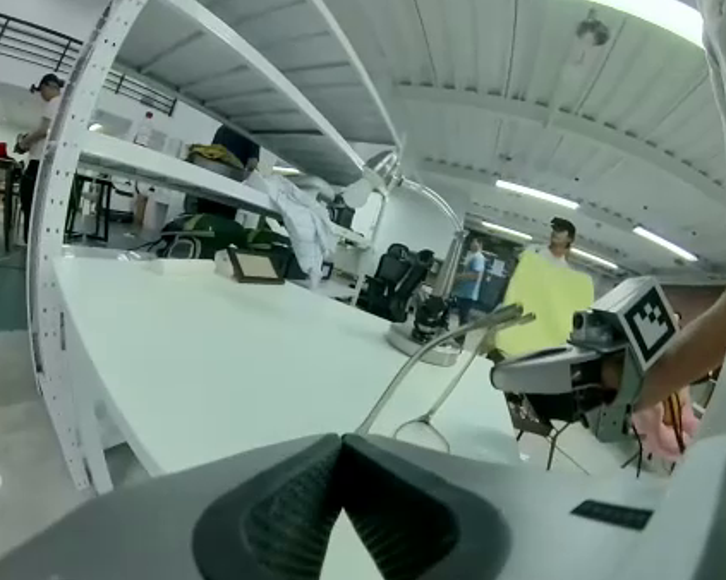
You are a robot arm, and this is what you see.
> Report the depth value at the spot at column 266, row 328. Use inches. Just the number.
15.0
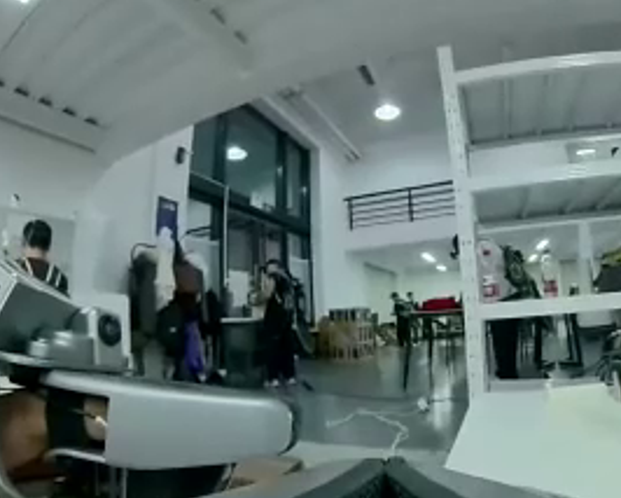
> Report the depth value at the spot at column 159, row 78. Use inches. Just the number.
100.4
